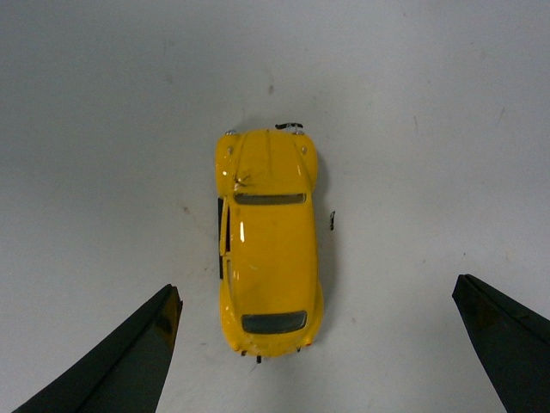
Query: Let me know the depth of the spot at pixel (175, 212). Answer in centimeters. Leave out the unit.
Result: 16.7
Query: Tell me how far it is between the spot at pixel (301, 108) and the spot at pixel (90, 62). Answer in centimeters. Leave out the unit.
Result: 10.9
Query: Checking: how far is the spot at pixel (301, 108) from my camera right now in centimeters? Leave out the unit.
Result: 18.6
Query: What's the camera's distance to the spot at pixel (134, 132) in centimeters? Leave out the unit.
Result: 16.8
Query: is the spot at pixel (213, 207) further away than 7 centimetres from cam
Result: yes
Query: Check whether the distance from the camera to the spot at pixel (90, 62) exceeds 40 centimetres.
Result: no
